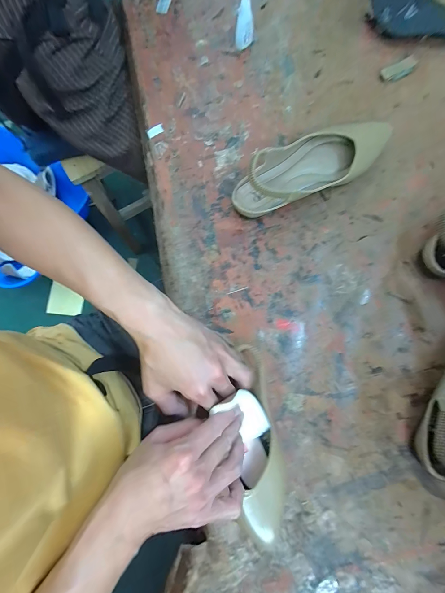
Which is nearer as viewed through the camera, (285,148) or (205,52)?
(285,148)

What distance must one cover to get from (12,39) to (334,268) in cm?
61.5

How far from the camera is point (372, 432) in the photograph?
14.16 inches

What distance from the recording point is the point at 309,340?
1.265 ft

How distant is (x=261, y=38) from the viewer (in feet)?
1.59

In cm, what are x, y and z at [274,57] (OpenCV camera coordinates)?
(9.0, -41.3, 47.8)

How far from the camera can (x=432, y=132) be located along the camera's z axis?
0.44 metres

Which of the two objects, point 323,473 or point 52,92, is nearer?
point 323,473

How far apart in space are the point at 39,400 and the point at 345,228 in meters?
0.44

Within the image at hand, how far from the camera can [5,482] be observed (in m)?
0.22

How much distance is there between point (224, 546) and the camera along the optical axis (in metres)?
0.33

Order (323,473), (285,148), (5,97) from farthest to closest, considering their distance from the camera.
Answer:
1. (5,97)
2. (285,148)
3. (323,473)

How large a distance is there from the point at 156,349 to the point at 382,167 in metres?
0.43

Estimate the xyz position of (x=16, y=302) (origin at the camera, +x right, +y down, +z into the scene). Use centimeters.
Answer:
(-81.9, 2.2, 109.9)

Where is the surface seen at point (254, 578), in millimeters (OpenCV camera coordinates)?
(38, 331, 324)

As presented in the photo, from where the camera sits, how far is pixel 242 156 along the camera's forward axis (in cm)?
44.2

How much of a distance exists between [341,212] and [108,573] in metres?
0.50

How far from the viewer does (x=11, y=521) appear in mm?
219

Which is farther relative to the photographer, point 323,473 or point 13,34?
point 13,34

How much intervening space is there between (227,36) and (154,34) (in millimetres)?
128

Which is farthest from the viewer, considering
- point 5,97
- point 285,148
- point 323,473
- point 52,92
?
point 5,97

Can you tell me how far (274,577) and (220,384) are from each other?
9.56 inches

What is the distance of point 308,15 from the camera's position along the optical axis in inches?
19.23
